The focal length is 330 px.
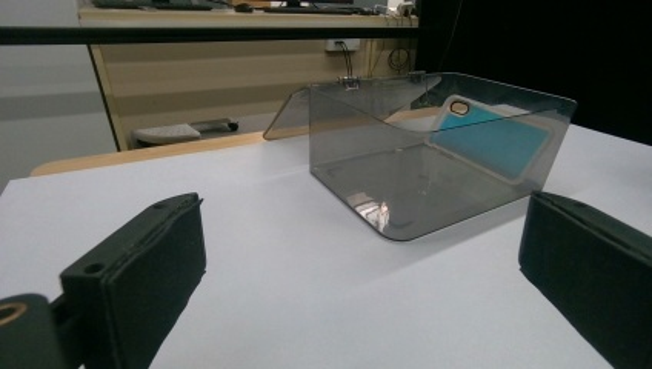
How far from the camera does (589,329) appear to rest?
2.86 inches

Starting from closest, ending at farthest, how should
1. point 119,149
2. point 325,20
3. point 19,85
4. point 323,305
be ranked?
1. point 323,305
2. point 19,85
3. point 119,149
4. point 325,20

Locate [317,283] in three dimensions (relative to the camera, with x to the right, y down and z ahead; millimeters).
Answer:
(-7, 70, 237)

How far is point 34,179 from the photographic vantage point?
0.35 meters

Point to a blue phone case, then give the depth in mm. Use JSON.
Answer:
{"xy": [491, 139], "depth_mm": 271}

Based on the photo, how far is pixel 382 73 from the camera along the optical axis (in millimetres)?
1762

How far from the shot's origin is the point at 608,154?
47.5 cm

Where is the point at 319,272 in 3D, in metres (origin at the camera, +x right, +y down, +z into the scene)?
(-0.006, 0.065, 0.246)

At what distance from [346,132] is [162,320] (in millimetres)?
243

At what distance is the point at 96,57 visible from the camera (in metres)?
1.14

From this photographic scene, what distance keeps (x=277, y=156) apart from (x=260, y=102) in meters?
1.18

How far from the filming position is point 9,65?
102.9cm

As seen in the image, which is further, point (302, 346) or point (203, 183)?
point (203, 183)

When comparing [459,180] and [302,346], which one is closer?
[302,346]

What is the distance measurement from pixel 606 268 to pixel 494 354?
0.15 meters

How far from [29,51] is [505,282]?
55.68 inches

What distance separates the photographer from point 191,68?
4.298 feet

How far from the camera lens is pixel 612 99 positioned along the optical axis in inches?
42.43
